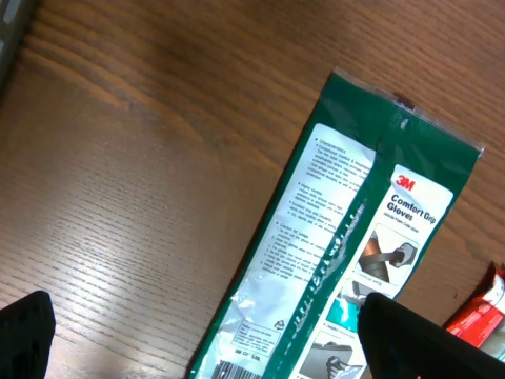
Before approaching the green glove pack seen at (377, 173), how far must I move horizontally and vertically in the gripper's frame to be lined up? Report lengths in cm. 13.0 right; 2.7 down
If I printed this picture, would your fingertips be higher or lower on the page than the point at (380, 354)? higher
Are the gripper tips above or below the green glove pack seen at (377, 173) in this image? below
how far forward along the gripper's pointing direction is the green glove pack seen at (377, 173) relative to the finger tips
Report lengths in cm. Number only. 16.2
